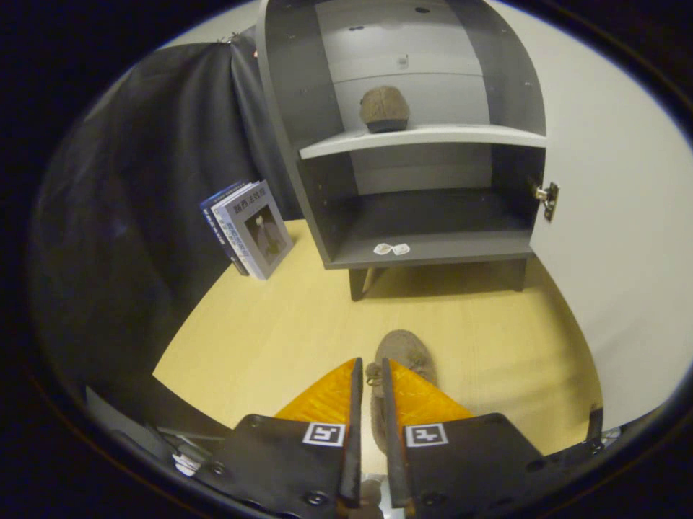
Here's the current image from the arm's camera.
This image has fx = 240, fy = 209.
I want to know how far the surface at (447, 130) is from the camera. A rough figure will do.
The surface at (447, 130) sits about 243 millimeters away.
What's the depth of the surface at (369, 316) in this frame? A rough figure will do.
That's 424 millimeters.
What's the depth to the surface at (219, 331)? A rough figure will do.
Looks like 470 millimeters.
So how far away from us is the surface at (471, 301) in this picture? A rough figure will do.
Maybe 383 millimeters.
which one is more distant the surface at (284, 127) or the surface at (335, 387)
The surface at (284, 127) is deeper.
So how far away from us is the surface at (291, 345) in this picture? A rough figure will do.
407 millimeters.
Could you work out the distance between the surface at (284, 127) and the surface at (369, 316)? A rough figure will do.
I'd say 375 millimeters.
